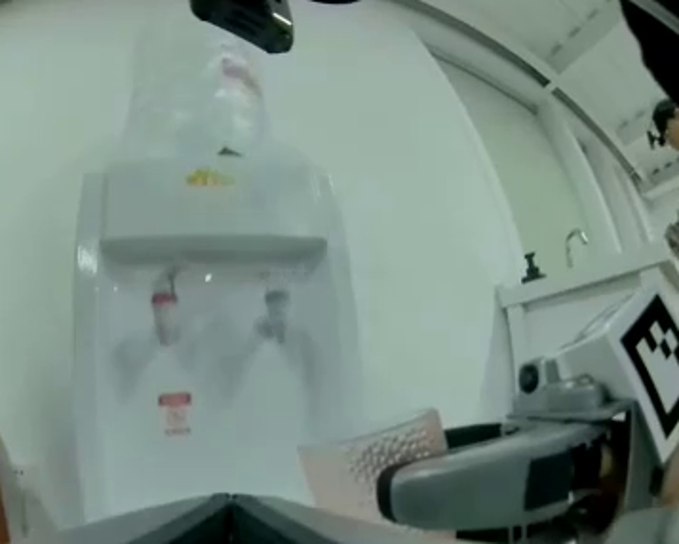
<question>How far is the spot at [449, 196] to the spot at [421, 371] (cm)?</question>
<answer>46 centimetres</answer>
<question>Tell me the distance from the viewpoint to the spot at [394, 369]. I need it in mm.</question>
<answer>489 millimetres</answer>
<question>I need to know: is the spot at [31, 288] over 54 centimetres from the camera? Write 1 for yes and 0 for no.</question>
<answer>0</answer>
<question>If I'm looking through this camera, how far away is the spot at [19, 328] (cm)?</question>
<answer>21 centimetres</answer>
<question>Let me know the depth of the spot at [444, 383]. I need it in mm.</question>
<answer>536 millimetres</answer>
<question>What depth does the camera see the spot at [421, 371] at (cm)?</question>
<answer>52 centimetres</answer>
